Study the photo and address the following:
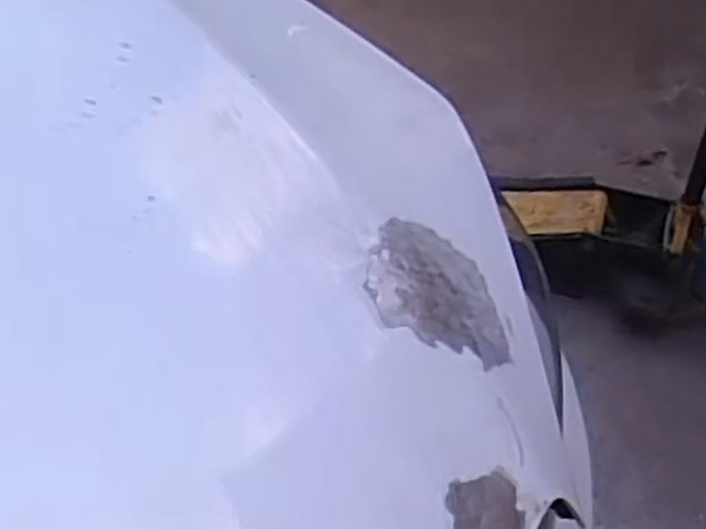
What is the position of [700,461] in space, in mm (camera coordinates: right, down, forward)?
(603, 340, 1526)

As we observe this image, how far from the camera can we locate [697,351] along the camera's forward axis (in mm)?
1676

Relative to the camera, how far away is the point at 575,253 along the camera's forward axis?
1.739m

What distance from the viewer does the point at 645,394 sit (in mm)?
1625

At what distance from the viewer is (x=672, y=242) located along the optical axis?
173.1cm

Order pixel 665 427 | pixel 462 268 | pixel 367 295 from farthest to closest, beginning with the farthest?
1. pixel 665 427
2. pixel 462 268
3. pixel 367 295

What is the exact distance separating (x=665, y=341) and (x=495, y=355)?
1.251m

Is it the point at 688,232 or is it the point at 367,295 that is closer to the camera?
the point at 367,295

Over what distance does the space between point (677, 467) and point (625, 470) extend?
0.290 feet

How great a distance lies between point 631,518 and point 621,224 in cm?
61.8

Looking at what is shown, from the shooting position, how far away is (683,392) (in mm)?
1624

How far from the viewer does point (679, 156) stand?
2.277 meters

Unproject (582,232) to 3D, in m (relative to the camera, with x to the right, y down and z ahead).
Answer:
(0.454, -0.062, 1.769)

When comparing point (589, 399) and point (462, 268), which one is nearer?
point (462, 268)

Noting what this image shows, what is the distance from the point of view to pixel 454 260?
614 mm

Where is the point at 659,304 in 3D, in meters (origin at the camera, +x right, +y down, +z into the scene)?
(0.594, 0.079, 1.723)

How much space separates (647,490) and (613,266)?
449 mm

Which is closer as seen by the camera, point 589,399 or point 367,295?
point 367,295

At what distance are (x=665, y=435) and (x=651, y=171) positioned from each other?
0.830 m

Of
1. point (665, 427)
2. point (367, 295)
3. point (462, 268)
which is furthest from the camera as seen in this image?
point (665, 427)

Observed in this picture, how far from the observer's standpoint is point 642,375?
64.93 inches

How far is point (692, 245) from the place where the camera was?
5.718 ft

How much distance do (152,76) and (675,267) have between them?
1.353 meters
